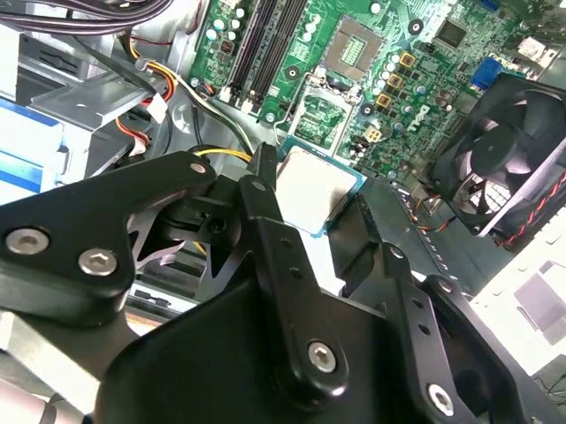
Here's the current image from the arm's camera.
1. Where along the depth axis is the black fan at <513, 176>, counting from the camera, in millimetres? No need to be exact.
213
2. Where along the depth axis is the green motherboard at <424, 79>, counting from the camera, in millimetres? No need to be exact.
302
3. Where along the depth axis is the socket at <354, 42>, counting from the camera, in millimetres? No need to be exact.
285
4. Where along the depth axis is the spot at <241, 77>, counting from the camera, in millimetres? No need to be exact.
295
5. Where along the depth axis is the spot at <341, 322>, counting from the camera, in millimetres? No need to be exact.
82
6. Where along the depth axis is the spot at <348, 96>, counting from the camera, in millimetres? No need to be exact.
308
